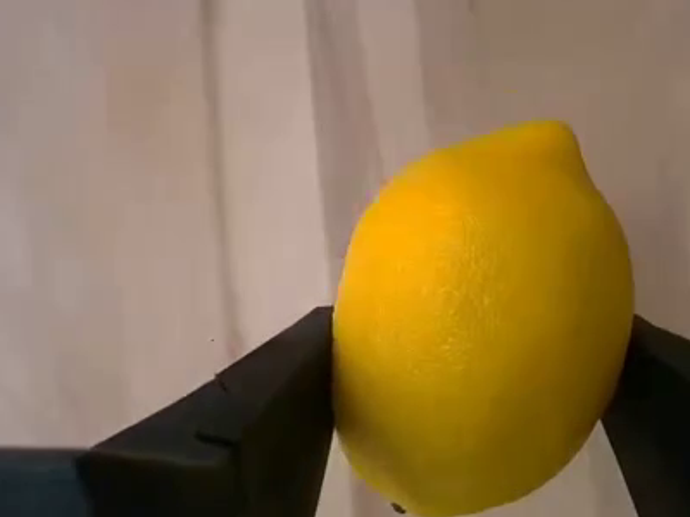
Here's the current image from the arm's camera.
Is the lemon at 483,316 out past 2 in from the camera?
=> yep
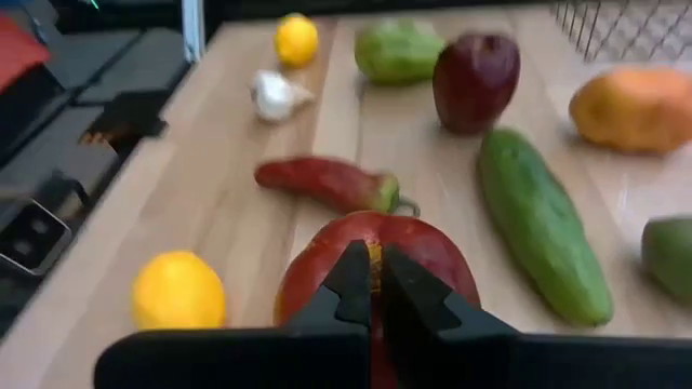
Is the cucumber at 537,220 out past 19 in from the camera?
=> nope
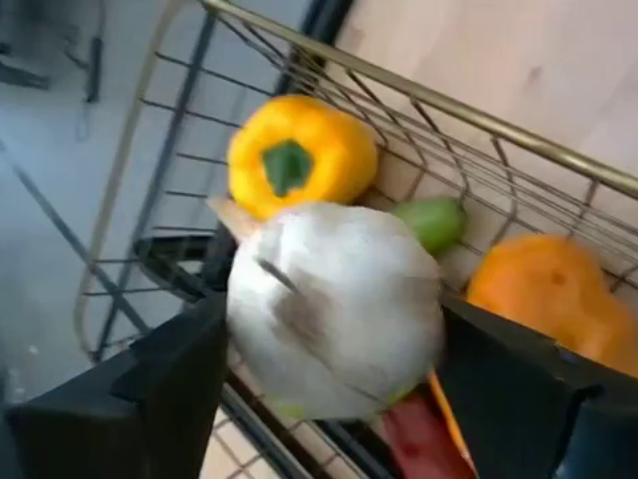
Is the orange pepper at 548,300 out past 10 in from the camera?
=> nope
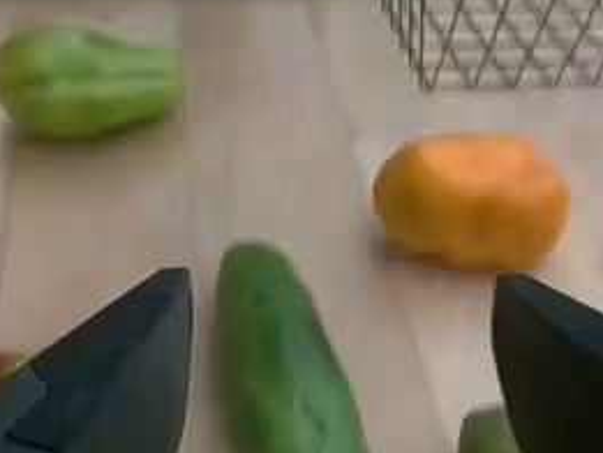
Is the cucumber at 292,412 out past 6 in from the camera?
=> yep
